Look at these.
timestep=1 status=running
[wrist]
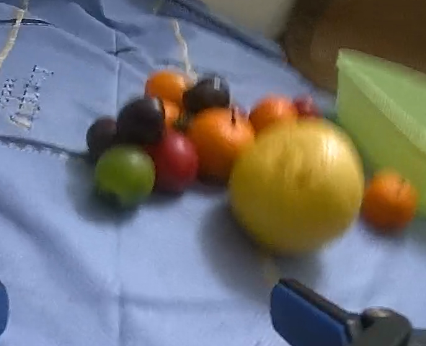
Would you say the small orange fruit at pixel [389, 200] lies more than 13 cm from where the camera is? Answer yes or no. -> yes
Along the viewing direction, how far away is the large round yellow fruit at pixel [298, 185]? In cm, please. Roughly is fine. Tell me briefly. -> 20 cm.
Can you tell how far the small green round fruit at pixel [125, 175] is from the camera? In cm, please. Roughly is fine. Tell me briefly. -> Somewhere near 20 cm.
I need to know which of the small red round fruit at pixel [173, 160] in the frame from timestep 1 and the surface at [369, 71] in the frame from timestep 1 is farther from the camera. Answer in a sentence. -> The surface at [369, 71] in the frame from timestep 1 is further.
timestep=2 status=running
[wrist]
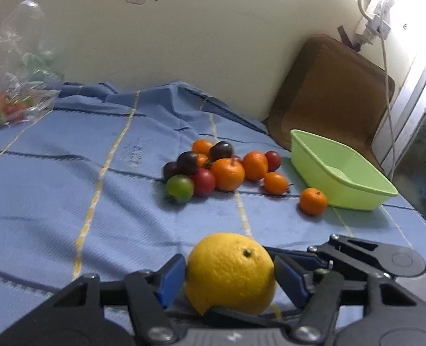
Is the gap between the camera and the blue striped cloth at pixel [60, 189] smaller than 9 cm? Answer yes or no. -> no
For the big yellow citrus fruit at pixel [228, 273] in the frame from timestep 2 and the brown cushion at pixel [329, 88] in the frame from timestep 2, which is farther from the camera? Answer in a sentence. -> The brown cushion lies farther out.
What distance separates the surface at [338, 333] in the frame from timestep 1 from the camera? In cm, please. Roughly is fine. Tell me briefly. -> 11 cm, roughly.
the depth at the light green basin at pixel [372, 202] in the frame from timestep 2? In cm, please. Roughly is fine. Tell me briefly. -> About 33 cm.
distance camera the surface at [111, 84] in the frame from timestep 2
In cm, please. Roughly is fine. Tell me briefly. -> About 45 cm.
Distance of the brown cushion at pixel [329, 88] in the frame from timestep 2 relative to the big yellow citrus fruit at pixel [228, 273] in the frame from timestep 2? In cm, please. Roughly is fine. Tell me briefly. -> roughly 54 cm
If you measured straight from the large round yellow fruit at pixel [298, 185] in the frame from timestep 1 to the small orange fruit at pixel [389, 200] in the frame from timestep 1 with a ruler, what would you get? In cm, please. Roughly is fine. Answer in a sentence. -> It's about 10 cm.
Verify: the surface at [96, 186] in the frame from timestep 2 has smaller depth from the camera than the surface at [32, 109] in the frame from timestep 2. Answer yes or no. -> yes
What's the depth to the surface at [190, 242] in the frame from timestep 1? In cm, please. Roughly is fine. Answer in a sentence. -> It's about 22 cm away.
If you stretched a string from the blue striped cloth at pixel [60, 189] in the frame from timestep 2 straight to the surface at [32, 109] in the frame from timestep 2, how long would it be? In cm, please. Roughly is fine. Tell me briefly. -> Just about 21 cm.
